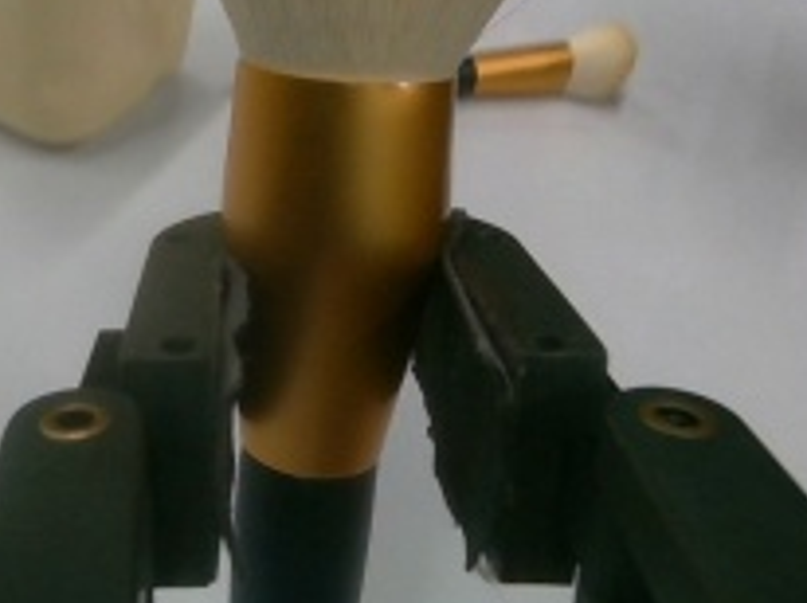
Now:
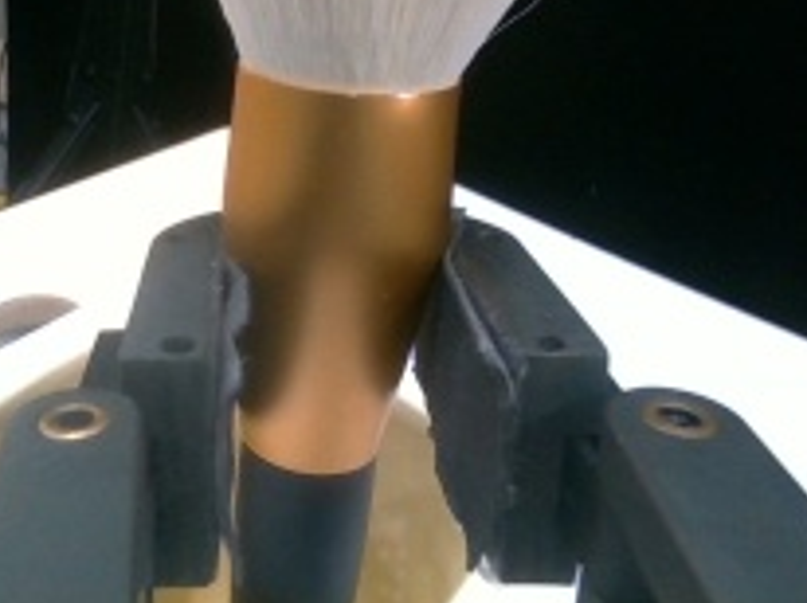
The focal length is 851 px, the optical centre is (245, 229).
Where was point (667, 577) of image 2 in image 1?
on the gripper
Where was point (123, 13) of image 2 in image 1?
out of view
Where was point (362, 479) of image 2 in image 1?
on the gripper
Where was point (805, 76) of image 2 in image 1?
out of view
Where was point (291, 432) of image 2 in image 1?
moved
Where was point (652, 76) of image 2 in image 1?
out of view
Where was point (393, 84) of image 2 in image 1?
moved
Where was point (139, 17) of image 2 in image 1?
out of view
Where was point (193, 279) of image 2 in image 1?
on the gripper
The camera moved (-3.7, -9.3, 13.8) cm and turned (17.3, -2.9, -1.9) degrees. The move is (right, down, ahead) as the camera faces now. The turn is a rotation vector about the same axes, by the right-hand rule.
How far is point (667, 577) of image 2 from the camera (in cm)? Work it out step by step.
Same point in image 1: it moves with the camera, so can't triangulate
Depth ≈ 5.8 cm
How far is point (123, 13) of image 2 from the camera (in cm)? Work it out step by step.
Same point in image 1: out of view, so can't triangulate
Depth ≈ 133.6 cm
